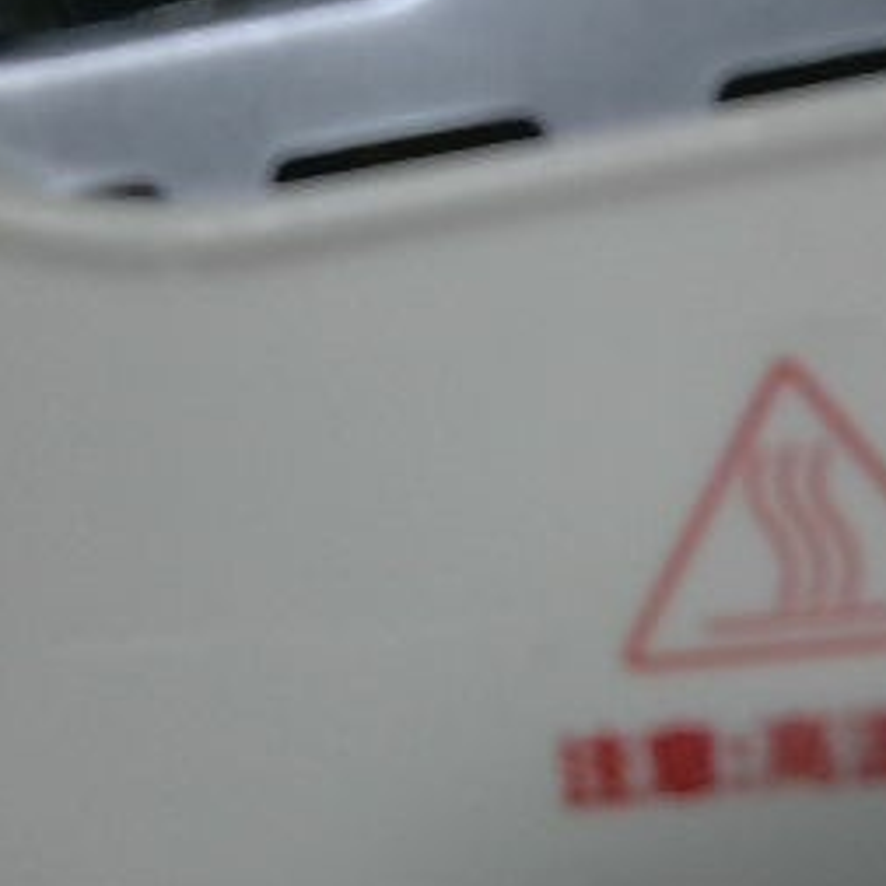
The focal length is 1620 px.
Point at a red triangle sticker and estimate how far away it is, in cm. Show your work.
Location: (810, 558)
Opposite edges: (795, 361), (819, 658)
Apparent size = sqrt((819 - 795)^2 + (658 - 361)^2) = 298 px
True size ≈ 1.4 cm
Depth = focal length * true size / apparent size = 1620 * 1.4 / 298 = 7.6 cm
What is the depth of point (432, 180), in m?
0.08
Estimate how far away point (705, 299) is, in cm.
7.6
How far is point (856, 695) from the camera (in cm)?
7.7
